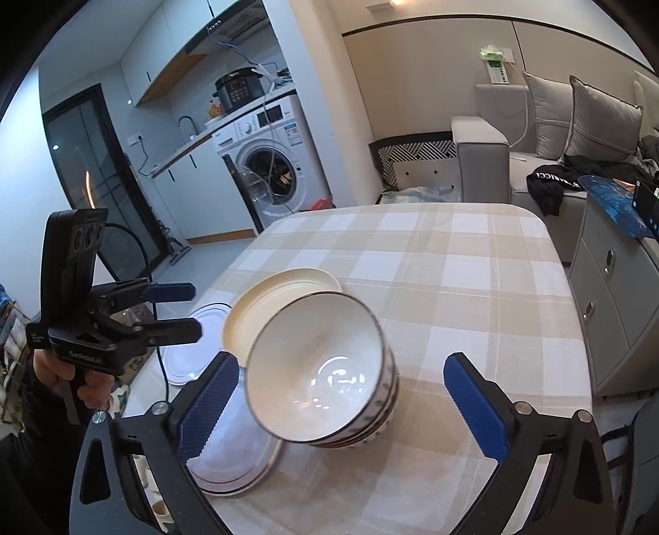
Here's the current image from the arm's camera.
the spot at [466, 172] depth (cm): 70
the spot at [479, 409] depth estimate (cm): 7
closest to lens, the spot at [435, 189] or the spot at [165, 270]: spot at [435, 189]
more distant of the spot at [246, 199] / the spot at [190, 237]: spot at [190, 237]
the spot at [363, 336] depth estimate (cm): 18
